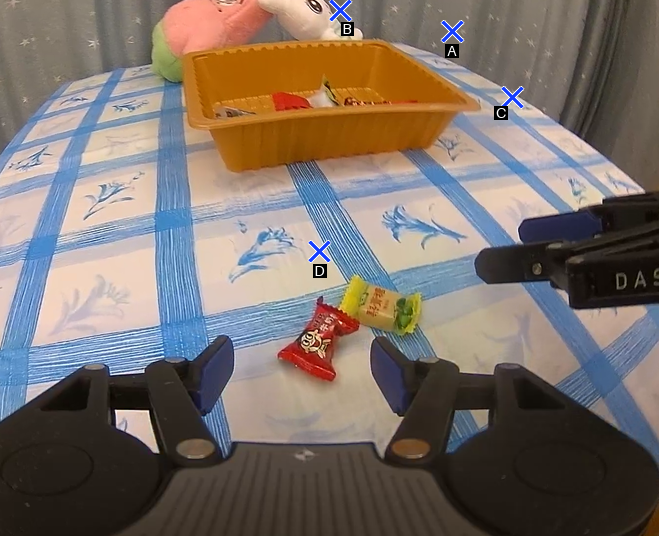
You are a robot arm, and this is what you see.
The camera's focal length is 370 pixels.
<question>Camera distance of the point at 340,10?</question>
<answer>About 65.9 centimeters.</answer>
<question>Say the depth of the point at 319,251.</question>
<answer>About 24.4 centimeters.</answer>
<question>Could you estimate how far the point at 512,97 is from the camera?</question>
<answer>About 52.7 centimeters.</answer>
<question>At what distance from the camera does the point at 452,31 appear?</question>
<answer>About 79.4 centimeters.</answer>
